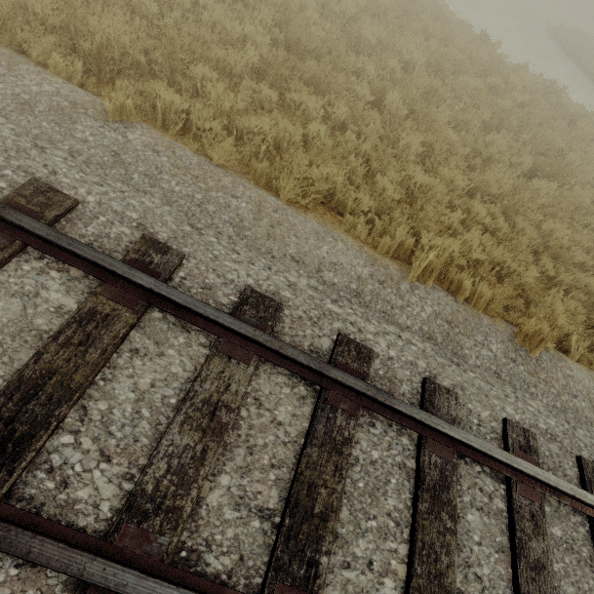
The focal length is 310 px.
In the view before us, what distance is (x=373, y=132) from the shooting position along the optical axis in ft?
19.8

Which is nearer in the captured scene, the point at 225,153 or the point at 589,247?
the point at 225,153

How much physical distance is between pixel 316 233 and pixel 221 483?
273cm

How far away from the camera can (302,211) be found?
4.33 metres

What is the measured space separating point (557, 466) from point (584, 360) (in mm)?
2694

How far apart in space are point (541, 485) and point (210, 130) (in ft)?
18.2

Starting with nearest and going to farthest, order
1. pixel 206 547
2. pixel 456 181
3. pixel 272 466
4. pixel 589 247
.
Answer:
pixel 206 547 → pixel 272 466 → pixel 456 181 → pixel 589 247

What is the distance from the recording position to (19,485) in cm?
182

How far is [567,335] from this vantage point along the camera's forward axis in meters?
5.47

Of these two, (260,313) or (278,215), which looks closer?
(260,313)

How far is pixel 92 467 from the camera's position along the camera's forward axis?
77.1 inches

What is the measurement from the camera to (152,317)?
2.50 metres

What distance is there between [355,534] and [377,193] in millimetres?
4497

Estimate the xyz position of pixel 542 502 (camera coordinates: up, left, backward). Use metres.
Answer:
(-1.90, -2.28, -2.90)

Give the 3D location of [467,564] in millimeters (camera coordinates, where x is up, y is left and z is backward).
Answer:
(-2094, -1340, -2474)

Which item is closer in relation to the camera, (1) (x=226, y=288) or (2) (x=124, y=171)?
(1) (x=226, y=288)

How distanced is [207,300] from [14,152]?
7.02ft

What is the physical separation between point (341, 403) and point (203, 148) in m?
3.91

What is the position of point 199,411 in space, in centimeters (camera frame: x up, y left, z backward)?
(-81, 70, -226)

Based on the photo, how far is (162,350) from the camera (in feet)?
7.91

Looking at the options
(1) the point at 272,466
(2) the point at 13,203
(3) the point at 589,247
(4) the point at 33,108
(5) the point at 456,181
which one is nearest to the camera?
(1) the point at 272,466

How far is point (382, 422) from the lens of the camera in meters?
2.77

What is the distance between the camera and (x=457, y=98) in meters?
8.62
